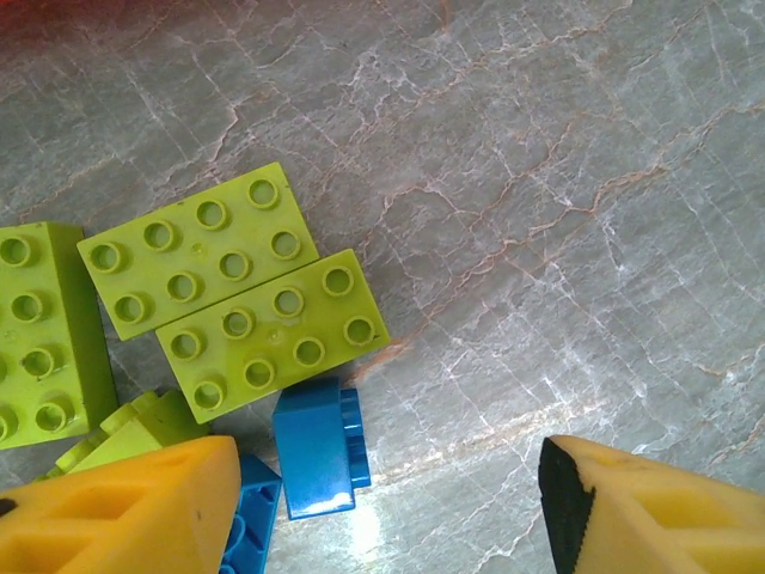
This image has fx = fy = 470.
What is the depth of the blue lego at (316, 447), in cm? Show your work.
Physical size ≈ 2.6 cm
Endpoints: (279, 454), (364, 440)
Size in pixels = sqrt((364 - 279)^2 + (454 - 440)^2) = 86 px
Distance = focal length * physical size / size in pixels = 470 * 2.6 / 86 = 14.2 cm
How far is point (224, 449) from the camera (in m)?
0.089
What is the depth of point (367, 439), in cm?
16.4
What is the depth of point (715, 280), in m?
0.171
